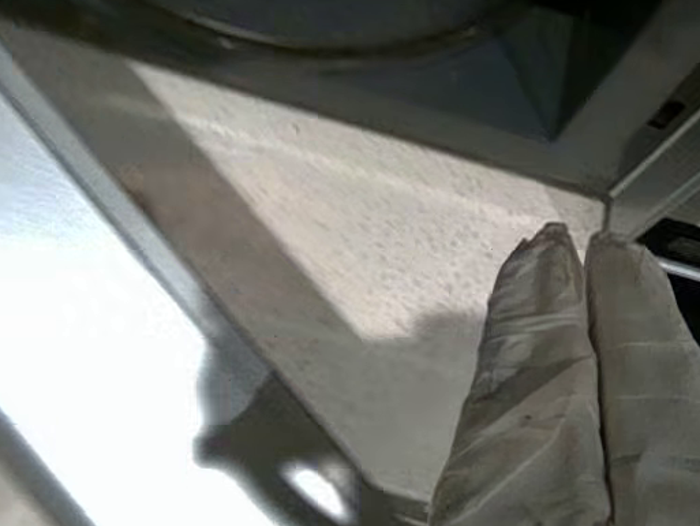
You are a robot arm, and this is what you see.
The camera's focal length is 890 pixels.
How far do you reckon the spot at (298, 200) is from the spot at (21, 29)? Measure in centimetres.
14.2 cm
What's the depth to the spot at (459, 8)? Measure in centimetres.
41.1 cm
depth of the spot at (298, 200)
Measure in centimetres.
43.7 cm
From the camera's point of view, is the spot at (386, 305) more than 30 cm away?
Yes
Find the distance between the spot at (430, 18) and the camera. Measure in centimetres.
40.7 cm
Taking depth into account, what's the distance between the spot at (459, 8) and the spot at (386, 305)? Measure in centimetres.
14.1 cm
